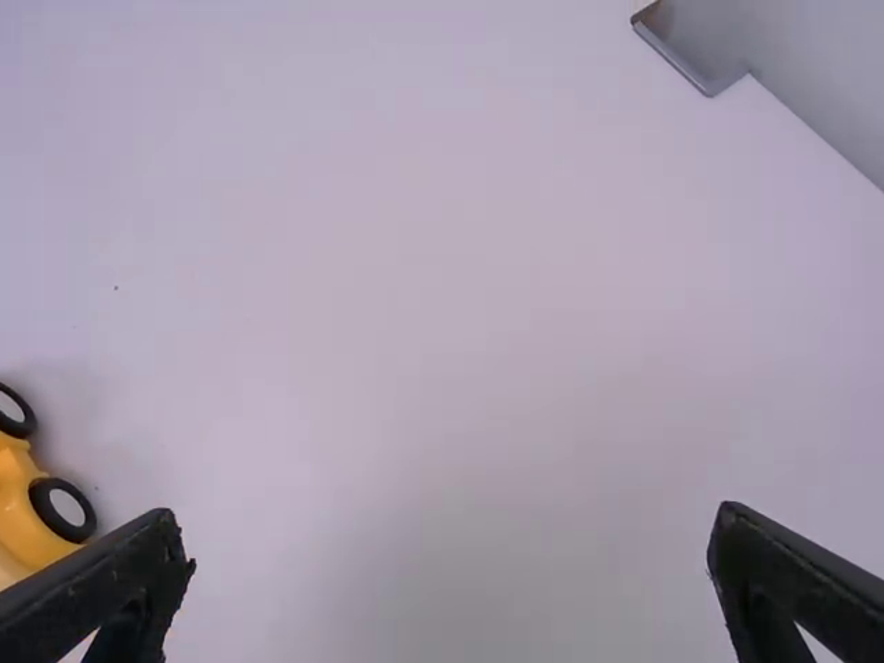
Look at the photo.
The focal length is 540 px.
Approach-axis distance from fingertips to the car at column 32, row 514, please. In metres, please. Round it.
Around 0.07 m
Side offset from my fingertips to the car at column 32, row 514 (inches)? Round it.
Left by 5 in
